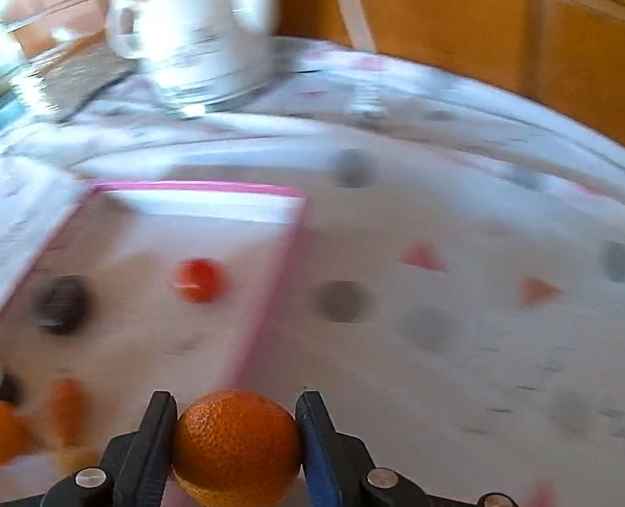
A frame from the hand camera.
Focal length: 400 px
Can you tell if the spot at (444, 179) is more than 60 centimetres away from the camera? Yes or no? No
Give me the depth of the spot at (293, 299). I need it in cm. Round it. 24 centimetres
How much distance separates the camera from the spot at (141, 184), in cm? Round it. 30 centimetres
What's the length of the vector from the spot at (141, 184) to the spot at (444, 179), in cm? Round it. 24 centimetres
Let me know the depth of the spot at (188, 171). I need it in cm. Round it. 34 centimetres
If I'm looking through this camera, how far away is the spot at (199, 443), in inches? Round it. 4 inches
